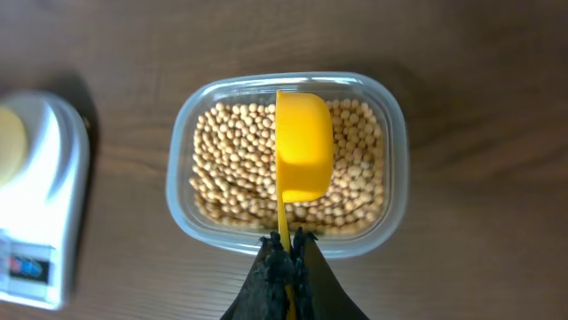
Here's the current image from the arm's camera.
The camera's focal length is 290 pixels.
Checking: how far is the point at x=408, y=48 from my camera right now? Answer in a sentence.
The camera is 25.4cm from the point at x=408, y=48.

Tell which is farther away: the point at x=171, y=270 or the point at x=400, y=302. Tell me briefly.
Farther: the point at x=171, y=270

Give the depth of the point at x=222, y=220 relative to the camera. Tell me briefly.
Somewhere near 21.0cm.

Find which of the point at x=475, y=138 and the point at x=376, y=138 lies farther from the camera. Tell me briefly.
The point at x=475, y=138, I'd say.

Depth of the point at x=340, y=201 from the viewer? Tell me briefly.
Around 19.8cm.

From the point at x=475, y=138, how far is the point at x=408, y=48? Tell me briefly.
Roughly 9.5cm.

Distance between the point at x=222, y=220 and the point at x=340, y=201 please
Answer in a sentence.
They're about 8.6cm apart.

